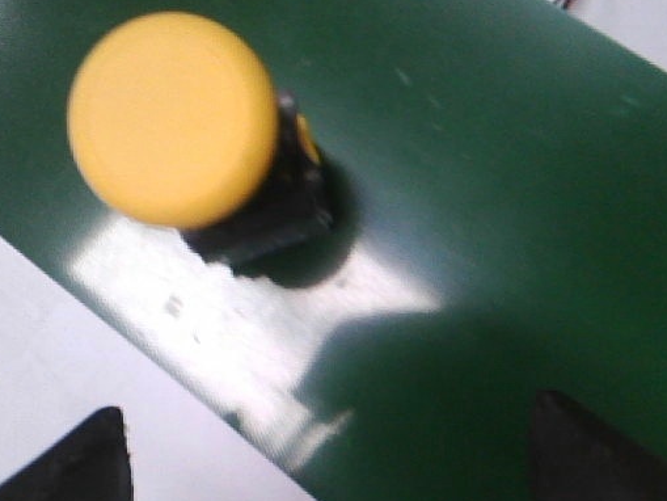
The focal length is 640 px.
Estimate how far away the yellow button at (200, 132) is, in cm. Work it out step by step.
Actual size ~ 3.1 cm
Edges: (79, 72), (269, 167)
Size in pixels = sqrt((269 - 79)**2 + (167 - 72)**2) = 212 px
Distance = focal length * actual size / size in pixels = 640 * 3.1 / 212 = 9.4 cm
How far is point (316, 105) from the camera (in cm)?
18.3
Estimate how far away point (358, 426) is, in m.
0.175
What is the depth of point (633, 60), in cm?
17.4
